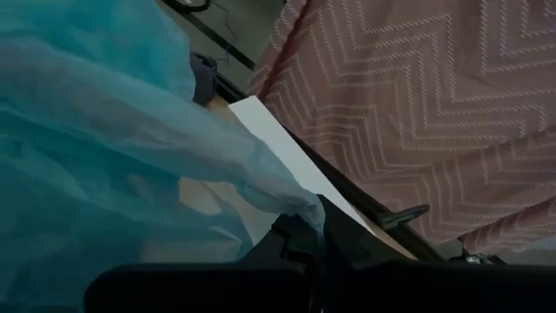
- What's the distance from my viewpoint to the blue bag at <300, 204> (centimeters)? Number only.
= 9.2
- What's the distance from my viewpoint to the point at <316, 229> (centimeters)? Number only.
= 8.2
- What's the distance from my viewpoint to the point at <453, 139> (centimeters)? Number only.
= 91.8
